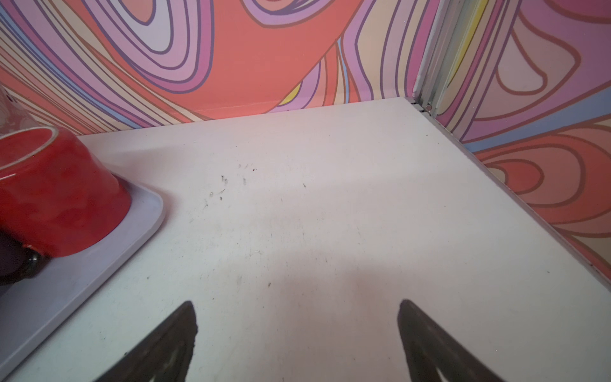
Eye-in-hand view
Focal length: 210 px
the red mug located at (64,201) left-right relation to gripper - Left
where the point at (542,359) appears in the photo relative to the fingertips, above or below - Below
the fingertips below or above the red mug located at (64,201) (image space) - Below
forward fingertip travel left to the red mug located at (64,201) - 9.8 centimetres
